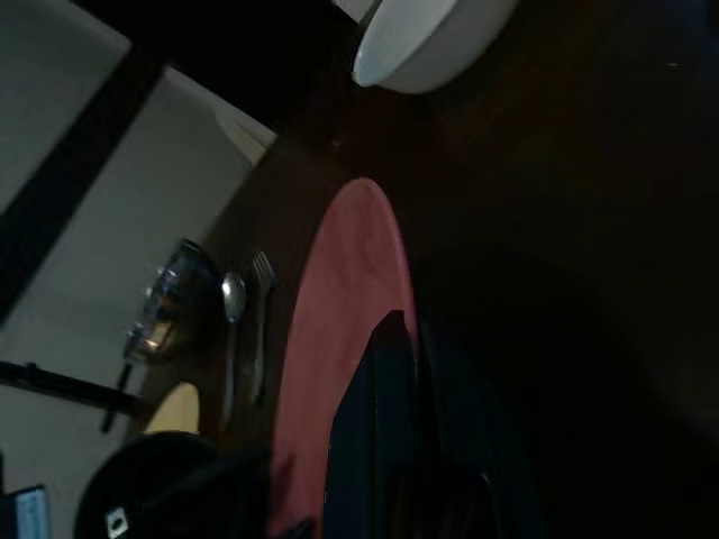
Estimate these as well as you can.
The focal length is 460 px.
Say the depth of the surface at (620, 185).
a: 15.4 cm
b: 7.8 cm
a
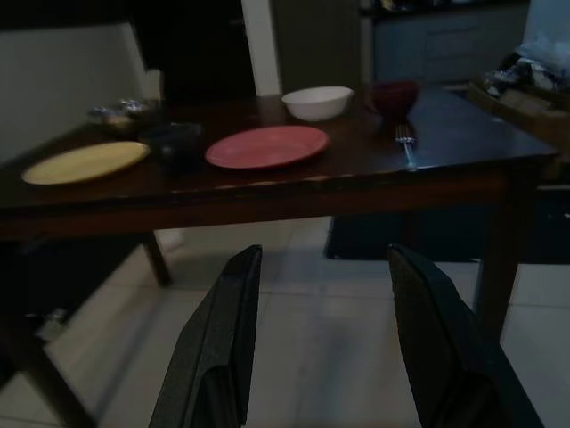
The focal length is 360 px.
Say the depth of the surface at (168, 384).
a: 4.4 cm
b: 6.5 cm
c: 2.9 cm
b
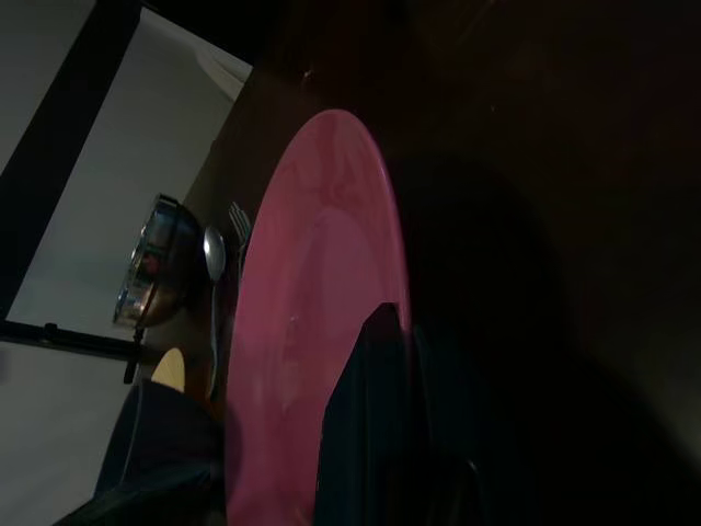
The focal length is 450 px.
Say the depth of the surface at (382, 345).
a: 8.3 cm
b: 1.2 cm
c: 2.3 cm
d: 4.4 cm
a
